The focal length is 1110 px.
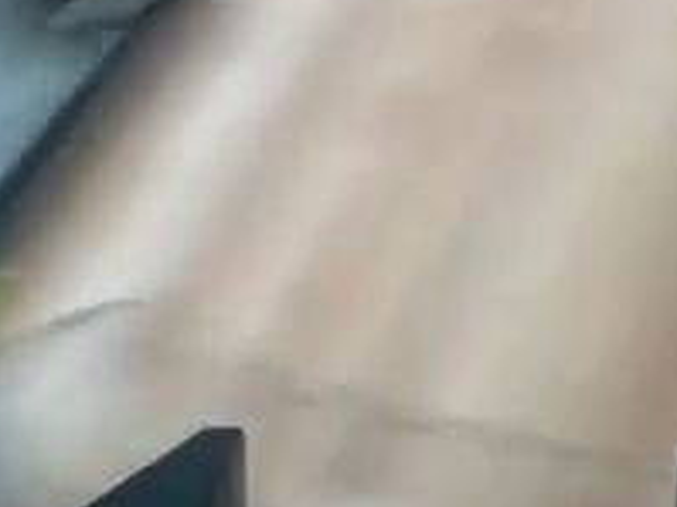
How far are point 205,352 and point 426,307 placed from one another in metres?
0.084

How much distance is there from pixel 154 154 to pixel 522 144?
0.155m

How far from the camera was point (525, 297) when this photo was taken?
15.78 inches

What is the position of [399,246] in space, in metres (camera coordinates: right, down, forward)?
(0.024, -0.002, 0.424)

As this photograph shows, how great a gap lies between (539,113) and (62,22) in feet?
0.750

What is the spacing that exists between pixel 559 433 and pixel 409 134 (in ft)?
0.485

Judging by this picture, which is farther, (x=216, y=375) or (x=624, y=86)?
(x=624, y=86)

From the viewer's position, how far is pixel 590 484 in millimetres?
355

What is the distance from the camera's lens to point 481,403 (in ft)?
1.244

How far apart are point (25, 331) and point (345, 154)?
0.145 metres

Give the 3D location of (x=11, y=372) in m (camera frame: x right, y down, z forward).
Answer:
(-0.124, 0.046, 0.423)

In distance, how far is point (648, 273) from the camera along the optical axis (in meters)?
0.397

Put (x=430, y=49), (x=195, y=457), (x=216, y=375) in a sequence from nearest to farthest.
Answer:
1. (x=195, y=457)
2. (x=216, y=375)
3. (x=430, y=49)

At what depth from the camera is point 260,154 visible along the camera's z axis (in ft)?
1.523

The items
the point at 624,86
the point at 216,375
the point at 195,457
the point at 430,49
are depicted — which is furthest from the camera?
the point at 430,49

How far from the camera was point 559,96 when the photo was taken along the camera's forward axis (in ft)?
1.487

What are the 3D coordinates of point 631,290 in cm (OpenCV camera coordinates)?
(10.6, 1.4, 39.4)

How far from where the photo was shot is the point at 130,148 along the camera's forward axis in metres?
0.479

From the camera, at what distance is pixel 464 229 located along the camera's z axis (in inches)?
16.66

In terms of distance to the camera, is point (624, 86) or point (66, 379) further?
point (624, 86)

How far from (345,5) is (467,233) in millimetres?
144

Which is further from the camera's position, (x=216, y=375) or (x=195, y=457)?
(x=216, y=375)

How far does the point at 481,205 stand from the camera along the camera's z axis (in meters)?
0.428
